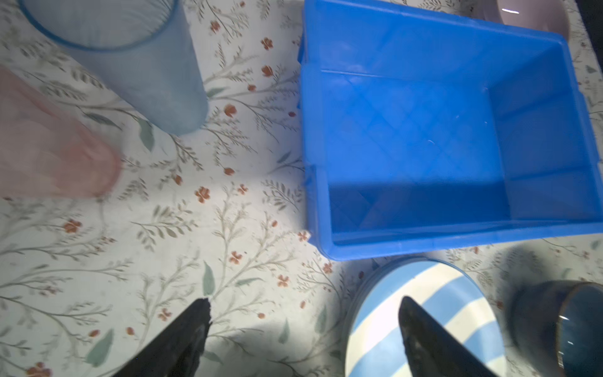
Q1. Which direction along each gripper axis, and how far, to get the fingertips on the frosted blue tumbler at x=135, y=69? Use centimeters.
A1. The hand-frame displacement from the fingertips to the frosted blue tumbler at x=135, y=69 is 10.6 centimeters left, 9.1 centimeters up and 9.5 centimeters forward.

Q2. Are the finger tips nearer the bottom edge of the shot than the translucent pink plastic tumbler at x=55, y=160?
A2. Yes.

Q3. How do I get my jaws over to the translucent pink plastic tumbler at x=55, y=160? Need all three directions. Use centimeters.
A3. 17.7 centimeters left, 3.6 centimeters up and 8.7 centimeters forward from the fingertips.

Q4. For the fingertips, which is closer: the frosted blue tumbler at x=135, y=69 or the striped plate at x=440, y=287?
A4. The frosted blue tumbler is nearer.

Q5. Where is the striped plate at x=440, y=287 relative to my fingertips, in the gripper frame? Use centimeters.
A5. The fingertips will meet the striped plate at x=440, y=287 after a gripper-frame move of 17.0 centimeters right, 12.7 centimeters down and 11.6 centimeters forward.

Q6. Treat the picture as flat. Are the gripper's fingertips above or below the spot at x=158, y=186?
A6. In the picture, the gripper's fingertips are below the spot at x=158, y=186.

